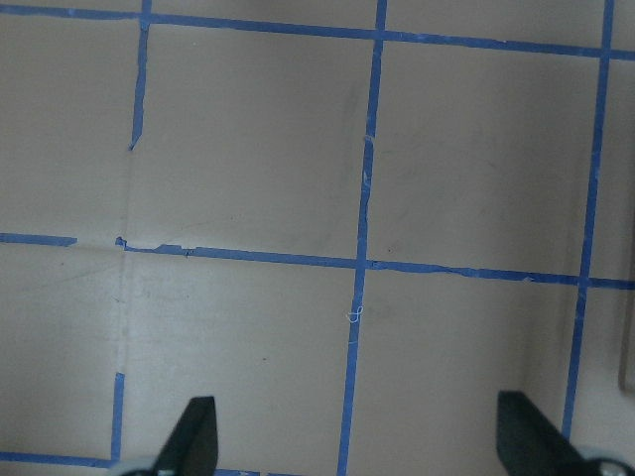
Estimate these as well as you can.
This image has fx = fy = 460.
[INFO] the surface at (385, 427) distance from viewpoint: 0.496m
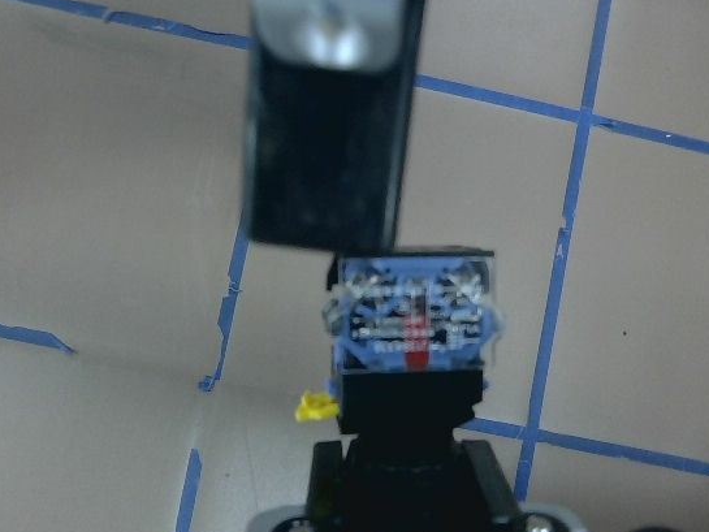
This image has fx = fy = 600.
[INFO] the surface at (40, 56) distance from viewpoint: 0.442m
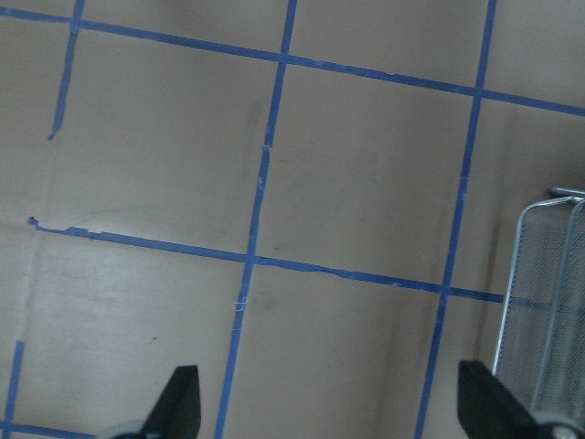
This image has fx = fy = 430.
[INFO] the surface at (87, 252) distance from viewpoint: 0.493m
